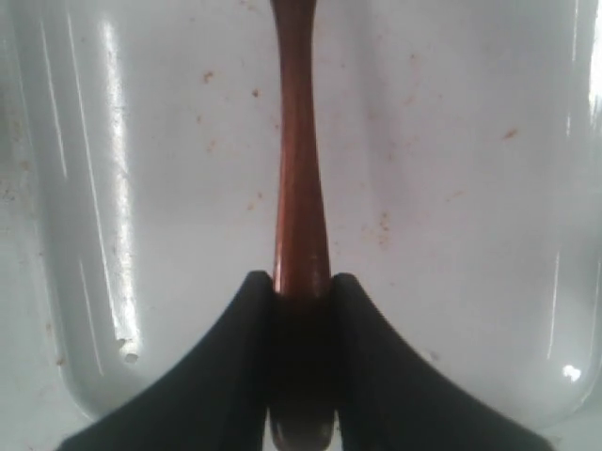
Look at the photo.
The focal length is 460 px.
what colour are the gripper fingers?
black
Estimate the distance between the camera and the spot at (507, 189). In cm, please. No need to be exact. Format: JSON
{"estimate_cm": 17}
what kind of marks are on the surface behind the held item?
small scattered spots and smudges
What's nearer the camera in this picture, the spot at (574, 80) or the spot at (299, 381)? Format: JSON
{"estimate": "spot at (299, 381)"}
depth check: the spot at pixel (299, 160) vs the spot at (366, 169), which is farther
Format: JSON
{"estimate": "spot at (366, 169)"}
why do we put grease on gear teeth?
Grease cuts friction and wear where the teeth rub together.
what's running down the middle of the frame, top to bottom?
a long, slender, shiny handle-like object
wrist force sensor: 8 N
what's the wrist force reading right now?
The wrist force sensor reads 8 N.
